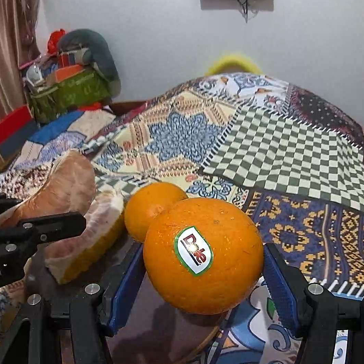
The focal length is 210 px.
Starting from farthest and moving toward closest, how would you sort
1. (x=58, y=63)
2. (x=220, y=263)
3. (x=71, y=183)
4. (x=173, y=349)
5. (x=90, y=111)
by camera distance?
(x=58, y=63) > (x=90, y=111) > (x=71, y=183) > (x=173, y=349) > (x=220, y=263)

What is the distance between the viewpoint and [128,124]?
0.350 m

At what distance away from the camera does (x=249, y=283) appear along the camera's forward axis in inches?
3.49

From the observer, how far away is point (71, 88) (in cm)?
122.7

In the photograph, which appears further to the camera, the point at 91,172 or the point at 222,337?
the point at 91,172

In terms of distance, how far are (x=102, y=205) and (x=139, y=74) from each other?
1.436 m

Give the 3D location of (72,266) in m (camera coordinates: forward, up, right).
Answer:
(0.165, -0.074, -0.102)

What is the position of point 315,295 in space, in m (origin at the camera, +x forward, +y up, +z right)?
(0.059, -0.042, 0.049)

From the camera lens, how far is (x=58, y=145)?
2.575 feet

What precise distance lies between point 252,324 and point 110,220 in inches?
6.21

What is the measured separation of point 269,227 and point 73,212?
0.180 m

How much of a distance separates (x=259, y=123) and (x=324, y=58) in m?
0.990

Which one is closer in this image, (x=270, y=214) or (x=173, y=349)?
(x=173, y=349)

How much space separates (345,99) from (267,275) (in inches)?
53.06

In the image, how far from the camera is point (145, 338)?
120 mm

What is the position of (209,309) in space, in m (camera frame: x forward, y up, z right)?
(0.087, -0.060, 0.012)

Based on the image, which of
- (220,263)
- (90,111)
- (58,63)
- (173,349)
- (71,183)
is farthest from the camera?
(58,63)

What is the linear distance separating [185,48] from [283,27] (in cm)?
60.6

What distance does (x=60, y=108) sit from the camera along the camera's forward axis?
127.4cm

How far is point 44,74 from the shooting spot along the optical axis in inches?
50.83

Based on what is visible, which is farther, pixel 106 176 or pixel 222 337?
pixel 106 176

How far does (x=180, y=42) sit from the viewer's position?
1.128 meters

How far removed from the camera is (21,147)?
832mm
